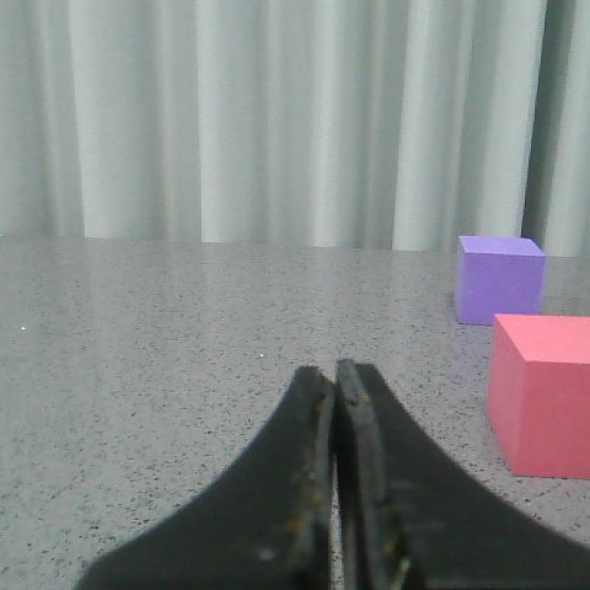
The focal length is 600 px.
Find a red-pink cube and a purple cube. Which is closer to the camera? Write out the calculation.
Red-pink cube: at (570, 392), depth ~ 27.8 cm
Purple cube: at (499, 277), depth ~ 46.9 cm
Compare the depths: 27.8 < 46.9
Answer: red-pink cube
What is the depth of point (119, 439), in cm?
31.4
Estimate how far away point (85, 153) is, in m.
0.700
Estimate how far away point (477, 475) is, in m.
0.290
